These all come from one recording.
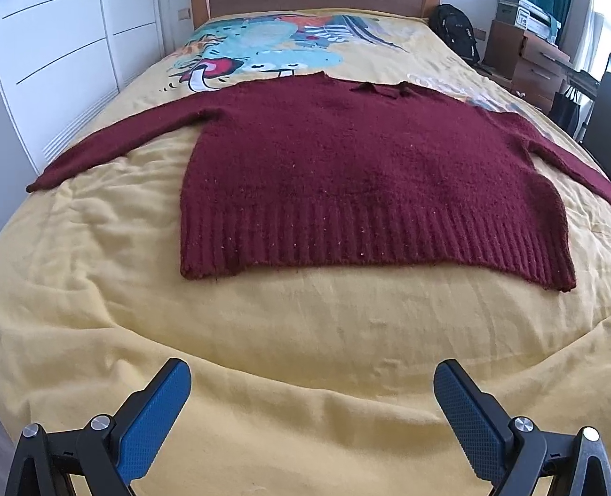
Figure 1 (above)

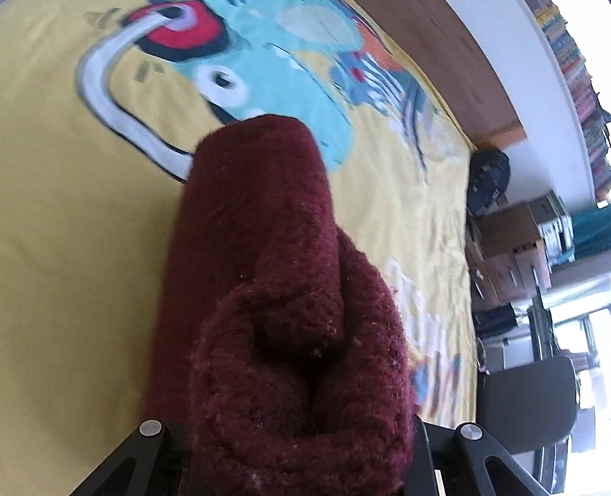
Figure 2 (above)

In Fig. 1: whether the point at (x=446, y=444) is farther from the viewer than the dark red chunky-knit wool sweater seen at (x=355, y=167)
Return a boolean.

False

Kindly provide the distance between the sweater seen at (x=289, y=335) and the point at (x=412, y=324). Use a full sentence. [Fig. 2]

The straight-line distance between the sweater seen at (x=289, y=335) and the point at (x=412, y=324) is 18.6 in.

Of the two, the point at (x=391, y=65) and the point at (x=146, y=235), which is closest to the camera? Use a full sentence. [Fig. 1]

For the point at (x=391, y=65) versus the point at (x=146, y=235), closer to the camera is the point at (x=146, y=235).

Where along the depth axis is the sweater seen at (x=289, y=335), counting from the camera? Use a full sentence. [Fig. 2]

The sweater seen at (x=289, y=335) appears at a camera distance of 2.7 in.

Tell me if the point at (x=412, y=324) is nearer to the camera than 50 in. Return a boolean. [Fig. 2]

True

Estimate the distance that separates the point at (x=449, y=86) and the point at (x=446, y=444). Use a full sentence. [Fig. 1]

The segment joining the point at (x=449, y=86) and the point at (x=446, y=444) has a length of 27.7 in.

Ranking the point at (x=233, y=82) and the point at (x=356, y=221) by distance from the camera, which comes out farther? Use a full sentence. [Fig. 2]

As for the point at (x=233, y=82) and the point at (x=356, y=221), the farther away is the point at (x=356, y=221).

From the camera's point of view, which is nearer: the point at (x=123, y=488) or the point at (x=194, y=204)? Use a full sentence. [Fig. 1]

In the depth comparison of the point at (x=123, y=488) and the point at (x=194, y=204), the closer one is the point at (x=123, y=488).

